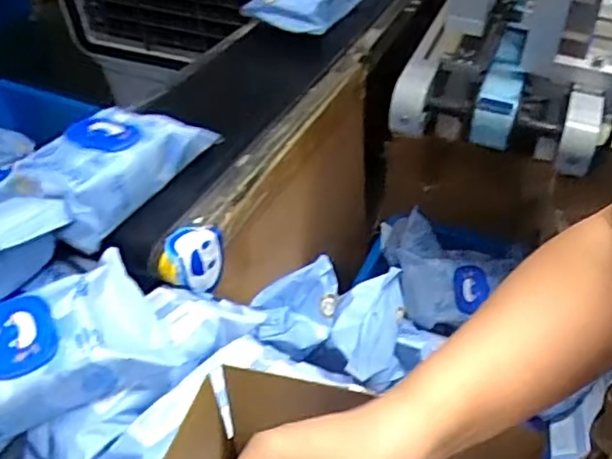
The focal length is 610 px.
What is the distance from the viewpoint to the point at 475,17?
2.459 feet

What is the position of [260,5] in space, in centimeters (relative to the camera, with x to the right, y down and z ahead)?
(-7.3, -37.9, 104.0)

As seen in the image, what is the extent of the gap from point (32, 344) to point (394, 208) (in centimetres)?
88.5

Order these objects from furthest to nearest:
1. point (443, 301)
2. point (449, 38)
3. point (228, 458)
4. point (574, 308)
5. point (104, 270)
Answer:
point (443, 301) → point (449, 38) → point (104, 270) → point (228, 458) → point (574, 308)

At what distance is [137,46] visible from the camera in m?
1.630

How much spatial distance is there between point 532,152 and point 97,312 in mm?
914

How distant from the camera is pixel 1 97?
1513 millimetres

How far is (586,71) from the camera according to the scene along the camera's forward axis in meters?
0.741

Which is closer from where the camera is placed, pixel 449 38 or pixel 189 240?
pixel 189 240

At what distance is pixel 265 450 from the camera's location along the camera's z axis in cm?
29.6

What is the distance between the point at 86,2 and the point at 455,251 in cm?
110.6

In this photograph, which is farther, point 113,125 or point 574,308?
point 113,125

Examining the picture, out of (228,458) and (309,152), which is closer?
(228,458)

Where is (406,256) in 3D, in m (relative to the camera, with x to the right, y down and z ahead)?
(0.174, 0.047, 1.029)

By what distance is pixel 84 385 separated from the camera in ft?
1.870

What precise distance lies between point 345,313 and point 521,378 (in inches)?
17.03

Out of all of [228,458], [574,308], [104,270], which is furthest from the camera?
[104,270]

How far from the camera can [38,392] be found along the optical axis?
1.807 feet

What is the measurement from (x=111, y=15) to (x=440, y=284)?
1109mm

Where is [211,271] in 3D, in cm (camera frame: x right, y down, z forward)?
(-10.7, 4.9, 72.1)

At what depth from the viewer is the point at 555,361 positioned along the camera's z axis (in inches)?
12.90

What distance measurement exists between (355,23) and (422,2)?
9.22 inches

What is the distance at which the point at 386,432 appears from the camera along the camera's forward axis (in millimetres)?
300
